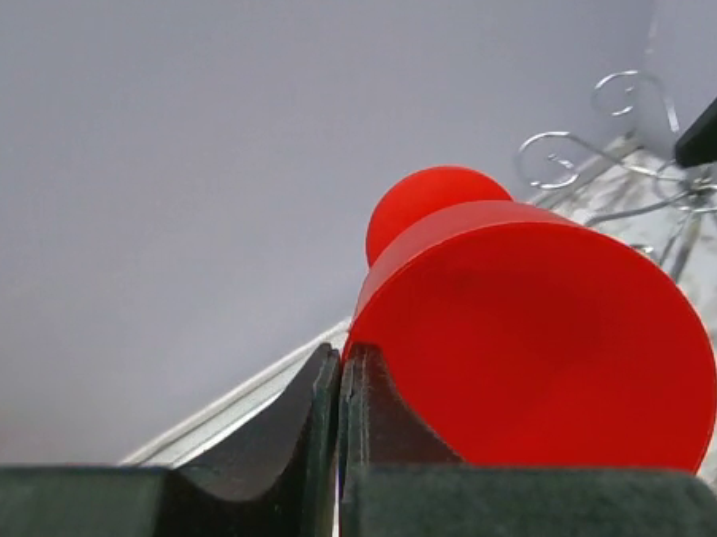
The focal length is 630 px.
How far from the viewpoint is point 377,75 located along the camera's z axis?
24.69 inches

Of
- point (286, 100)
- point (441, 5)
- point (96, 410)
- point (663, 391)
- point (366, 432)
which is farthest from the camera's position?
point (96, 410)

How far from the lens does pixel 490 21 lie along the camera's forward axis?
673 millimetres

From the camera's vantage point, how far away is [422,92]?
0.675 metres

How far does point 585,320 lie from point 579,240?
26 mm

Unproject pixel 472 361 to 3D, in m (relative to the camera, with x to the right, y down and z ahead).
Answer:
(0.033, 0.027, 0.178)

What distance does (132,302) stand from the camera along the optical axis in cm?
61.5

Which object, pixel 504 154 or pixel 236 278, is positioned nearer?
pixel 236 278

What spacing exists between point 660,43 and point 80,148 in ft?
2.517

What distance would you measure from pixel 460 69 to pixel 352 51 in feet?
0.498

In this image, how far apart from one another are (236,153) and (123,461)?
39.6cm

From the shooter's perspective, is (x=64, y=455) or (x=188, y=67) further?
(x=64, y=455)

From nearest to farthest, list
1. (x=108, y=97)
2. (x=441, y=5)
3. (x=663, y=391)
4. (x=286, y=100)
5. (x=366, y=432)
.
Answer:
(x=366, y=432) < (x=663, y=391) < (x=108, y=97) < (x=286, y=100) < (x=441, y=5)

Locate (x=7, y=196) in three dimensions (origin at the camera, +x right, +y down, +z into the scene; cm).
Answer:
(-27.3, -5.6, 48.9)

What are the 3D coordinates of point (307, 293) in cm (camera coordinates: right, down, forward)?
(-6.0, 3.0, 75.1)

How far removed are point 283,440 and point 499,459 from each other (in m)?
0.107

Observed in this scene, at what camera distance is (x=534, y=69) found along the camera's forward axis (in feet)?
2.481

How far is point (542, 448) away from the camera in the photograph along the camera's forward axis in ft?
0.567

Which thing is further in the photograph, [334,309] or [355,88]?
[334,309]

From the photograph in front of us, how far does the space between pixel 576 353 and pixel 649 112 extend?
899 mm

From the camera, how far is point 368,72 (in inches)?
24.34

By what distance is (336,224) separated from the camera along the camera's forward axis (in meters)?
0.714

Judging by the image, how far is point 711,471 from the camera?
0.603 m
